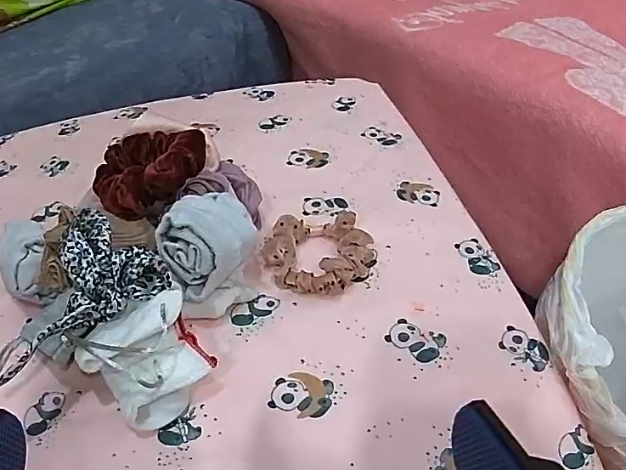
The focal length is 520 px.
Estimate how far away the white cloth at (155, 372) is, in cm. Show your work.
Physical size ≈ 6.5 cm
Edges: (120, 315), (181, 415)
Apparent size = √((181 − 120)² + (415 − 315)²) = 117 px
Distance = focal length × physical size ÷ apparent size = 520 × 6.5 ÷ 117 = 28.9 cm
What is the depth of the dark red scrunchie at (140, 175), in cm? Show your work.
Physical size ≈ 8.3 cm
Edges: (100, 200), (202, 132)
Apparent size = √((202 − 100)² + (200 − 132)²) = 123 px
Distance = focal length × physical size ÷ apparent size = 520 × 8.3 ÷ 123 = 35.1 cm
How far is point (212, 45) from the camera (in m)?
0.771
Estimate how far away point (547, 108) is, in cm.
42.0
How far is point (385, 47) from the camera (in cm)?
57.4
